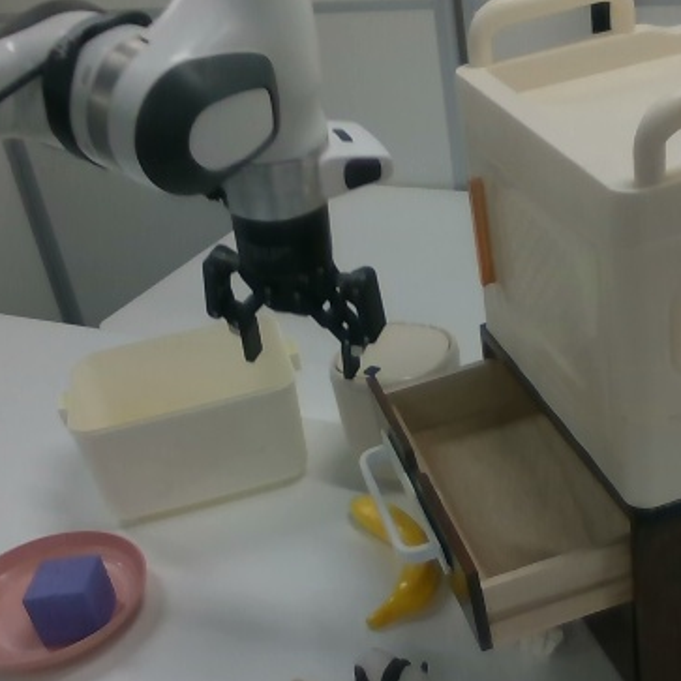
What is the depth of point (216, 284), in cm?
93.6
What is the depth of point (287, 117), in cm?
79.1
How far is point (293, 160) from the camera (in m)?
0.811
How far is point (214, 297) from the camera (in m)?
0.946
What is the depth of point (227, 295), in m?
0.968
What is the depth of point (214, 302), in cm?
95.0
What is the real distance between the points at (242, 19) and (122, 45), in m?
0.078
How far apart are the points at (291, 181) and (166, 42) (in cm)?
14.0
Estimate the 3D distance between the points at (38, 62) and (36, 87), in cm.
1.5
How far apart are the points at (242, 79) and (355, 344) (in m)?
0.268
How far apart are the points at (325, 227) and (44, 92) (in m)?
0.226
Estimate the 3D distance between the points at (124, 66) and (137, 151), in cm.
5.3
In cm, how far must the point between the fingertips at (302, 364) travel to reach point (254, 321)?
5.5
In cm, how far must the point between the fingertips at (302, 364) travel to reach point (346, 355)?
5.5
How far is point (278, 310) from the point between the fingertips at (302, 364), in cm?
6.5
